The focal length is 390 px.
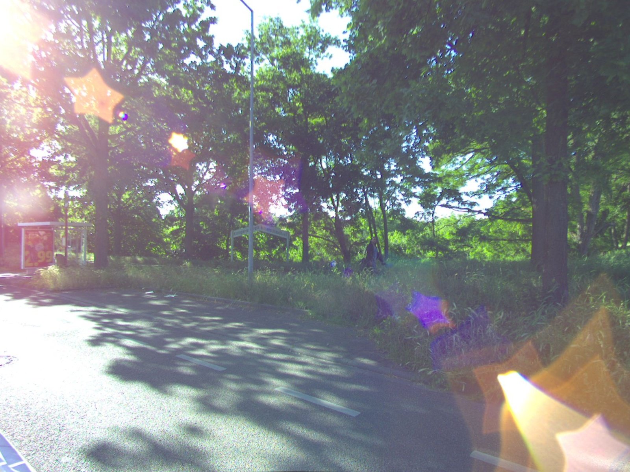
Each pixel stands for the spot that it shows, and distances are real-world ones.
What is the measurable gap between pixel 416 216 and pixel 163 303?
17.8m

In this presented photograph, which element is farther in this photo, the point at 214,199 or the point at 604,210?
the point at 604,210

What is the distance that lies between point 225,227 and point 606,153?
2353 cm

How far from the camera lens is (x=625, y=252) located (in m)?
12.0

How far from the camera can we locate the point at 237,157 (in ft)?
76.1

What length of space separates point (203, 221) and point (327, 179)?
496 inches

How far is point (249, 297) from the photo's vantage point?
9641 millimetres

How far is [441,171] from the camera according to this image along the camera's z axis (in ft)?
84.8

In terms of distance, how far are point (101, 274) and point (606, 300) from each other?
514 inches

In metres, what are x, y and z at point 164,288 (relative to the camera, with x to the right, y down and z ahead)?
(-4.62, 1.57, 11.82)

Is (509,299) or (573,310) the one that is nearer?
(573,310)

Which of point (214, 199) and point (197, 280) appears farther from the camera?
point (214, 199)

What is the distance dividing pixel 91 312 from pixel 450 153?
10.0 m

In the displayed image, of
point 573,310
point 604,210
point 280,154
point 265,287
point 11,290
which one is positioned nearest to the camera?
point 573,310

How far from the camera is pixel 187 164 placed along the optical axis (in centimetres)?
2049

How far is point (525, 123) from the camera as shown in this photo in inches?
221

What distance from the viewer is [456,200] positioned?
21.9 meters

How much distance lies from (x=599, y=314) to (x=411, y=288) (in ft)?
8.52

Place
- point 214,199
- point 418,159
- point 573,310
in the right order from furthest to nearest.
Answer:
1. point 214,199
2. point 418,159
3. point 573,310

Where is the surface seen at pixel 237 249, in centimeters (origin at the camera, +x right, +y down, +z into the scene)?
(-541, 93, 2701)

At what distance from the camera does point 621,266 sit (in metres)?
12.1

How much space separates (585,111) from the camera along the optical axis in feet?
16.1

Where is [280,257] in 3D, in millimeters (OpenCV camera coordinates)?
(-2516, 1473, 28306)
